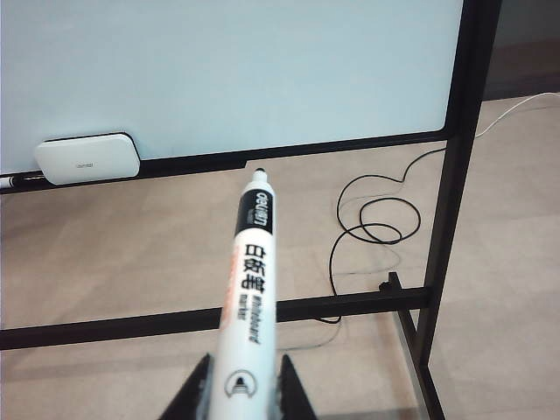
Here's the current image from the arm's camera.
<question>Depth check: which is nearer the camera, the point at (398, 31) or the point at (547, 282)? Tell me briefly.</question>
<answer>The point at (398, 31), it seems.</answer>
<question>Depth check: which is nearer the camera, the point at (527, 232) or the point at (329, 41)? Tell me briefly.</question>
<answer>The point at (329, 41), it seems.</answer>
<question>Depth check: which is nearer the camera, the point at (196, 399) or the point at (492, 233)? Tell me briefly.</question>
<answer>The point at (196, 399), it seems.</answer>
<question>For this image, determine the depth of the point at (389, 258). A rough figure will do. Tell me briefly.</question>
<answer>Somewhere near 1285 millimeters.</answer>
